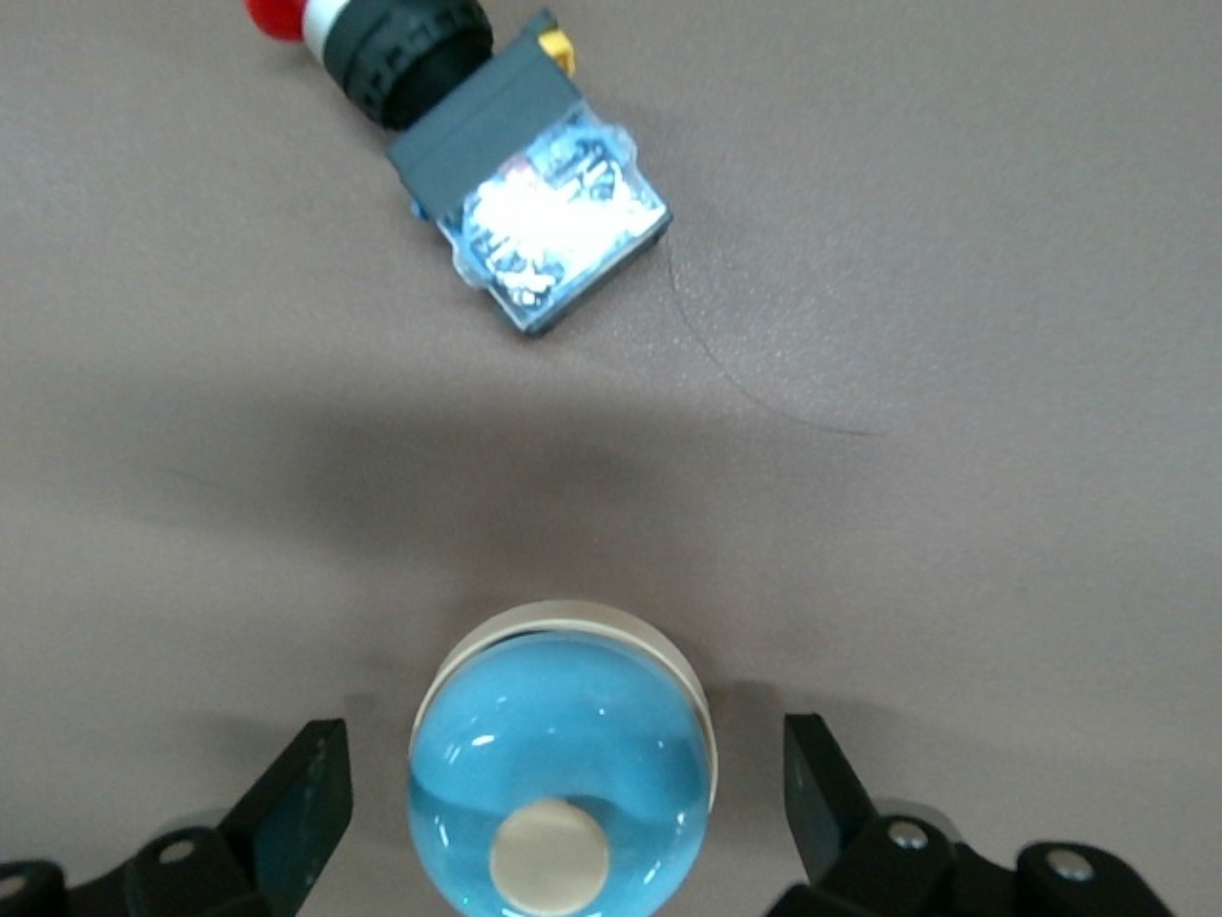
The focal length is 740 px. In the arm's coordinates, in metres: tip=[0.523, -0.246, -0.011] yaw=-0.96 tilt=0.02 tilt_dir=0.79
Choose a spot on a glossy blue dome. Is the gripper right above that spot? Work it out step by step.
Glossy blue dome: at (569, 717)
Going straight down, the gripper lands at: (566, 730)
Error right in the picture ~ 0.002 m
Error up in the picture ~ 0.019 m
Picture right, in the arm's axes = (cos(yaw), sin(yaw)) = (cos(-0.96), sin(-0.96)) = (0.574, -0.819)
Picture up, in the arm's axes = (-sin(yaw), cos(yaw)) = (0.819, 0.574)
Move = error right * picture right + error up * picture up = 0.002 * (0.574, -0.819) + 0.019 * (0.819, 0.574) = (0.017, 0.009) m
Goal = tip + move = (0.523, -0.246) + (0.017, 0.009) = (0.540, -0.237) m
Distance to move = sqrt(0.017**2 + 0.009**2) = 0.019 m
Lined up (within 0.02 m)? 0.019 < 0.02, so yes
